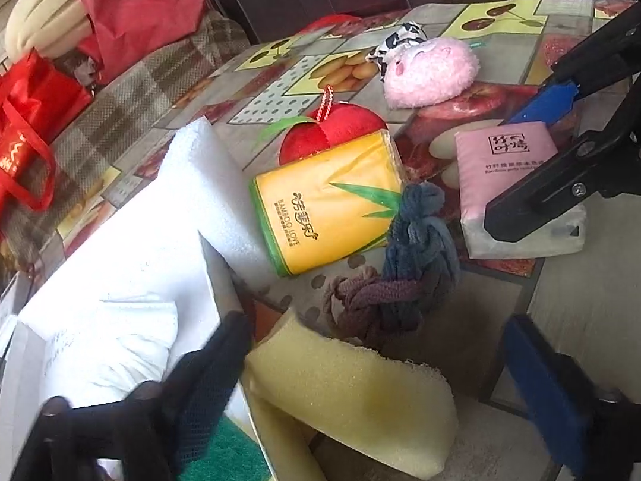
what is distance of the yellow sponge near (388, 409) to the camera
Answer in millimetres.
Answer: 82 millimetres.
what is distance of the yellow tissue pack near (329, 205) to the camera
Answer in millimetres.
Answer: 164 millimetres.
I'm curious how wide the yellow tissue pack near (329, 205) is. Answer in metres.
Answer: 0.049 metres.
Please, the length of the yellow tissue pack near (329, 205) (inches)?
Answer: 2.8 inches.
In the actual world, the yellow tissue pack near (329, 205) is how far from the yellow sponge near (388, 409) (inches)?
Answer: 4.0 inches.
